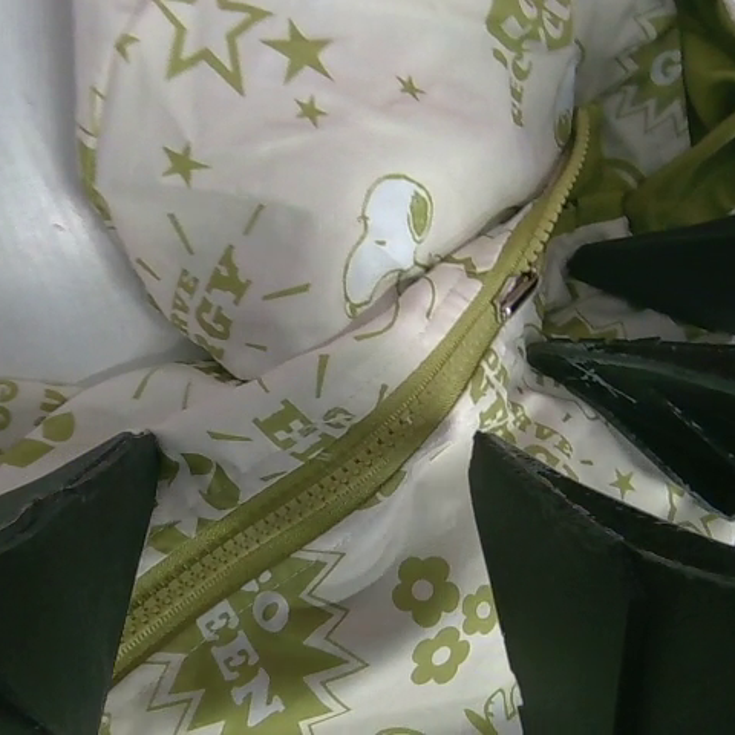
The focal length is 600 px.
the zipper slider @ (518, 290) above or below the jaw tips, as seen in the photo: Above.
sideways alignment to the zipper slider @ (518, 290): 2.2 inches right.
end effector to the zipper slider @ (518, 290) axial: 1.6 inches.
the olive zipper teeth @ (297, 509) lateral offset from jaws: 0.1 inches left.
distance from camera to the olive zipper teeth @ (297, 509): 5.5 inches.
